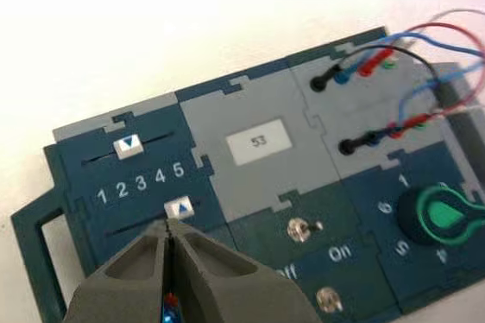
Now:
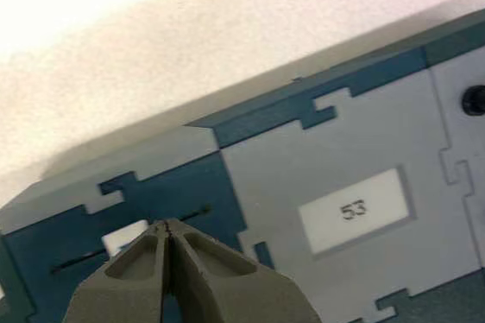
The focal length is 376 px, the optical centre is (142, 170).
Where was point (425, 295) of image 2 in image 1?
[309, 194]
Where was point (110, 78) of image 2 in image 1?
[117, 96]
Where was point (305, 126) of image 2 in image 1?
[225, 93]
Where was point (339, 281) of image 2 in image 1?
[254, 181]
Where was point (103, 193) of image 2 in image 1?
[114, 121]
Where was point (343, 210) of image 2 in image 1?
[252, 140]
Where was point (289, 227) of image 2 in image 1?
[221, 147]
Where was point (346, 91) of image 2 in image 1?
[246, 76]
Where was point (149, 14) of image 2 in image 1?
[142, 61]
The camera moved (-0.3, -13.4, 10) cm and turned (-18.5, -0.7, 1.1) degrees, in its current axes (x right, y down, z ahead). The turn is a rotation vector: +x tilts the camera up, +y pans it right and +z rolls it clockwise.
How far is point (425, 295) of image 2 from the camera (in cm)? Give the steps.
Same point in image 1: (309, 194)
Lens distortion: too large to triangulate
Depth by eye ≈ 17.4 cm
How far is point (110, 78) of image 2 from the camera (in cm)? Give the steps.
Same point in image 1: (117, 96)
Lens distortion: small
Without the rotation = (117, 96) rotated by (18.5, 0.7, -1.1) degrees = (116, -43)
Shift in y = -43 − 78 = -121 px
Pixels from centre = -43 − 170 = -213 px
Depth = (focal length × move down − pixels from centre × move ahead) ÷ shift = (376 × (-13.4) − (-213) × 10) ÷ (-121) = (-5038.4 − (-2130)) ÷ (-121) = -2908.4 ÷ (-121) = 24.0 cm
